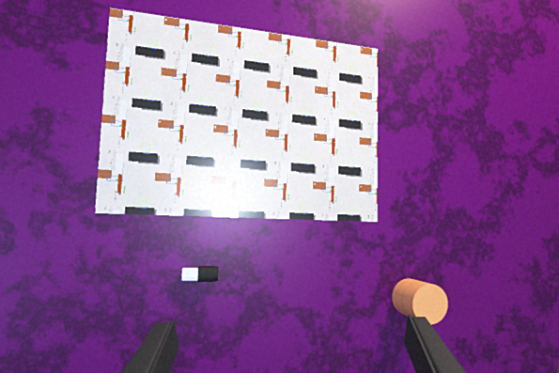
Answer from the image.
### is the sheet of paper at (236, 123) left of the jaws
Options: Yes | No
Yes

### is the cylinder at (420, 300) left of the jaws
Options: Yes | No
No

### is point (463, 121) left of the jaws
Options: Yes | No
No

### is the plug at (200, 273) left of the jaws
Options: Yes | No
Yes

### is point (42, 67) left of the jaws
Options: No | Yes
Yes

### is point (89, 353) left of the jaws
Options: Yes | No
Yes

